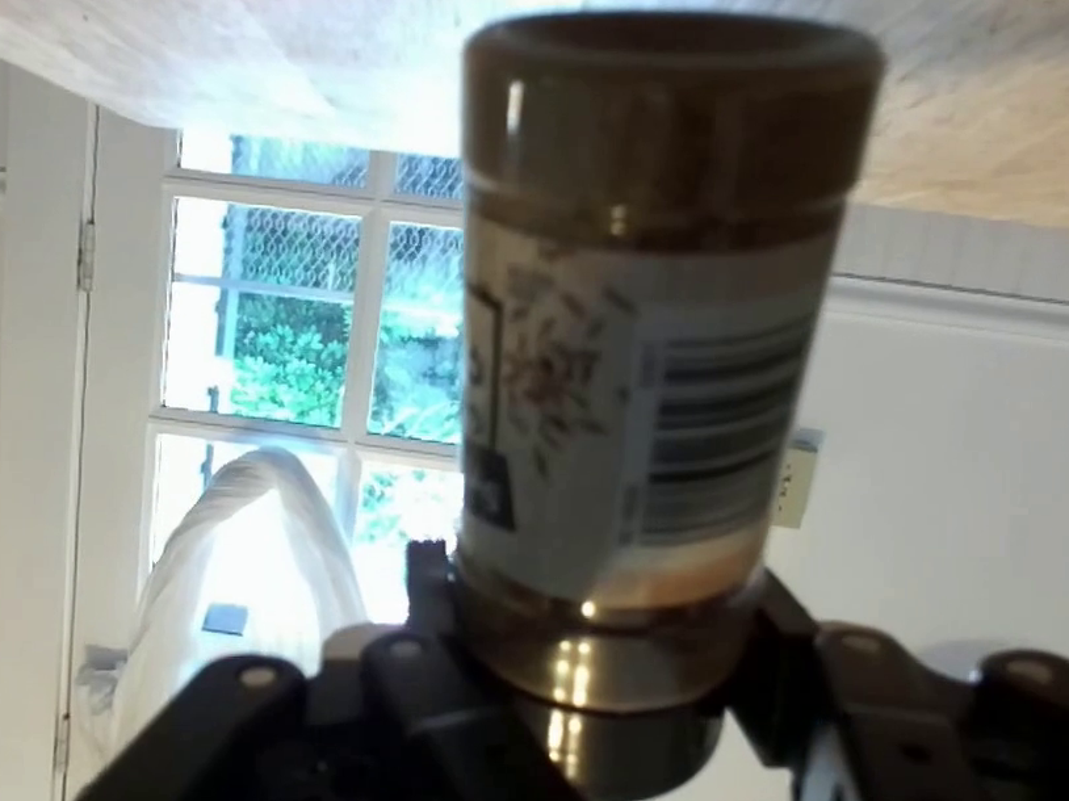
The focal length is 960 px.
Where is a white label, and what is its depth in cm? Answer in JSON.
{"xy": [637, 348], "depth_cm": 9.8}
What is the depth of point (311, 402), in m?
1.600
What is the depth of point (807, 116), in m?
0.088
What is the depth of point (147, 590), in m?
1.527
